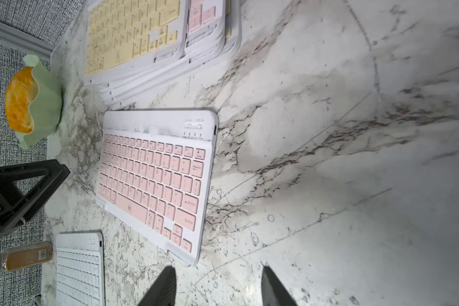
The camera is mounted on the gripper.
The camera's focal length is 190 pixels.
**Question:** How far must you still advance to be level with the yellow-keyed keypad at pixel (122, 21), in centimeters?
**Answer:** About 24.8 cm.

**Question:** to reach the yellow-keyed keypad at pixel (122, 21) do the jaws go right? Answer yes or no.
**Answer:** No

